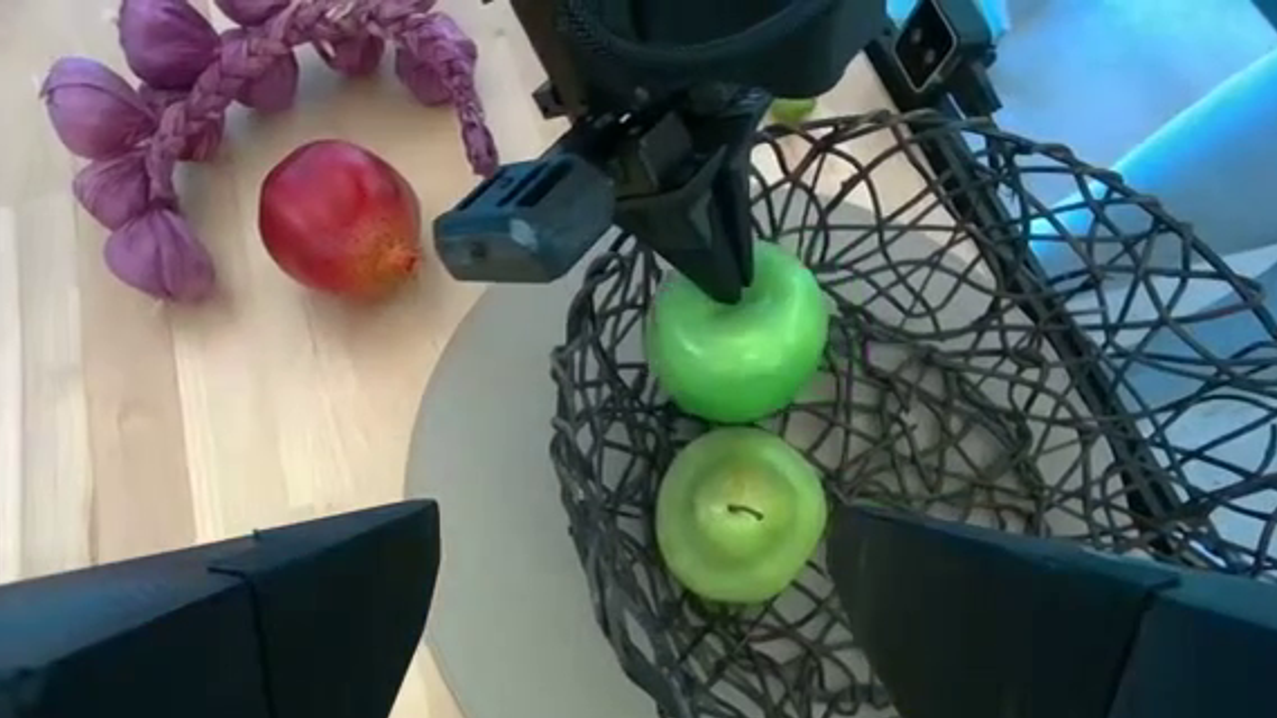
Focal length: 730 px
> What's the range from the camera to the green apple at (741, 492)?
287 millimeters
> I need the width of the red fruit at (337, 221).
82 millimeters
